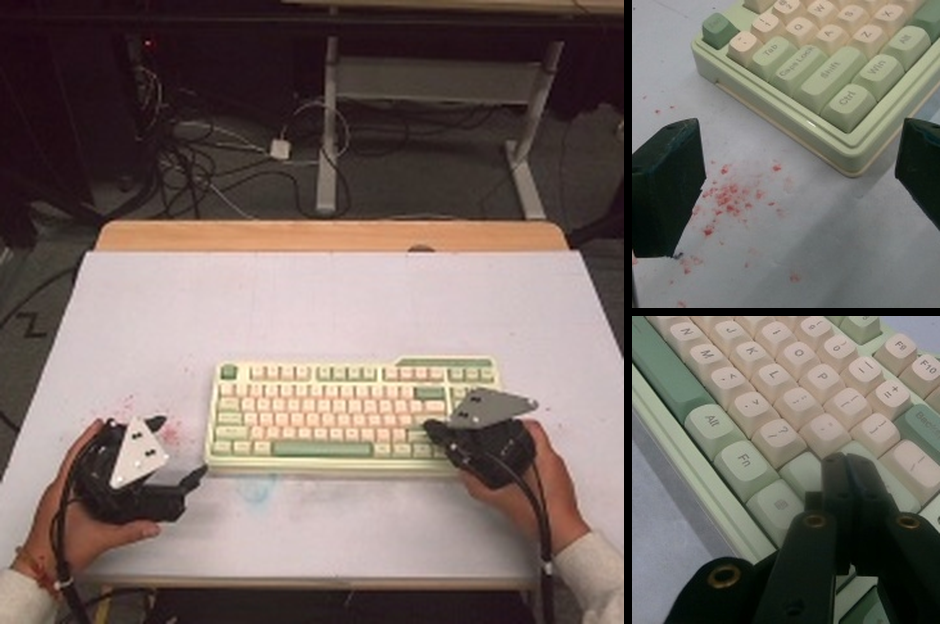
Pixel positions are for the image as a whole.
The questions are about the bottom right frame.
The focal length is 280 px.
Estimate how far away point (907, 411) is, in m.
0.129
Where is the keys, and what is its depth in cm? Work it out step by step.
Position in the image: (807, 393)
Edge pixels: (785, 417), (812, 395)
Apparent span = sqrt((812 - 785)^2 + (417 - 395)^2) = 35 px
True span ≈ 1.6 cm
Distance from the camera = focal length * true span / apparent span = 280 * 1.6 / 35 = 12.8 cm
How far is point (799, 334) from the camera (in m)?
0.148
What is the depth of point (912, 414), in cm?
12.9
